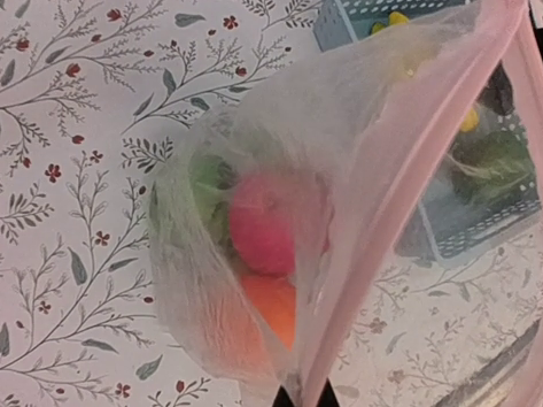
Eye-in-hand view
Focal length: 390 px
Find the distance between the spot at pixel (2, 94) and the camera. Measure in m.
0.328
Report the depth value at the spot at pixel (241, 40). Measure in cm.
38.5
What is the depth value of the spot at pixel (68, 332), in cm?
31.4
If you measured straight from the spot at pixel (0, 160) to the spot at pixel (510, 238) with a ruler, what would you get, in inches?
22.2
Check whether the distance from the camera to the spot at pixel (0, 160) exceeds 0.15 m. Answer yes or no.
Yes
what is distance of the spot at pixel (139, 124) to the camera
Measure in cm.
35.3
